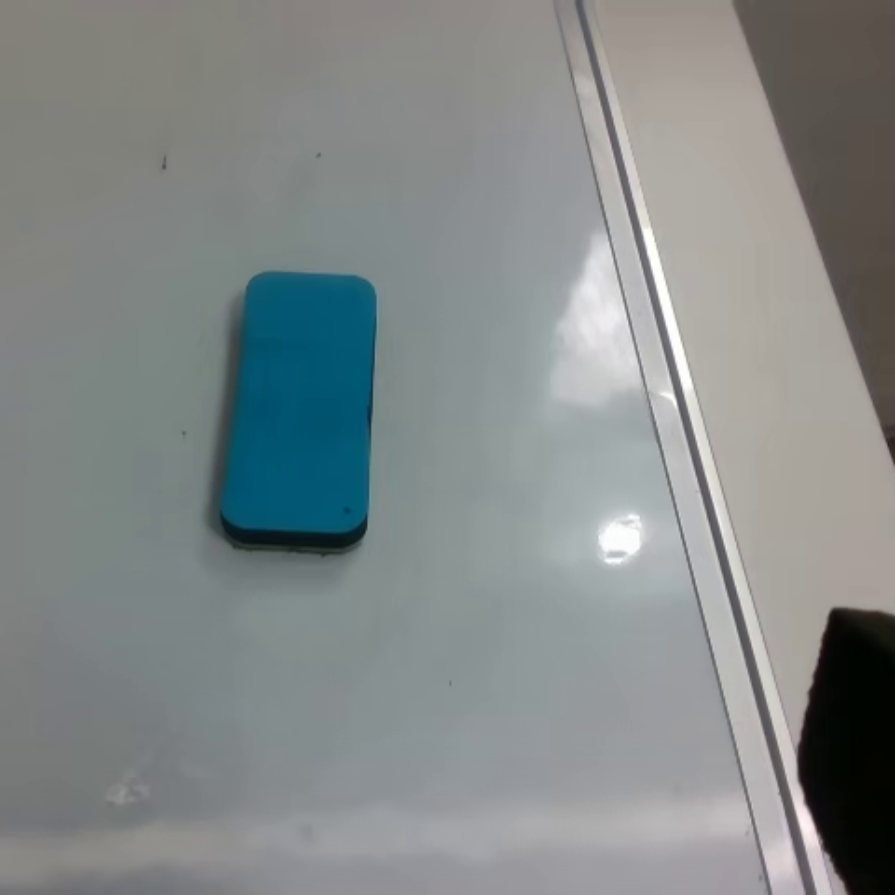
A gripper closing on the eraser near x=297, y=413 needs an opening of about 50mm.
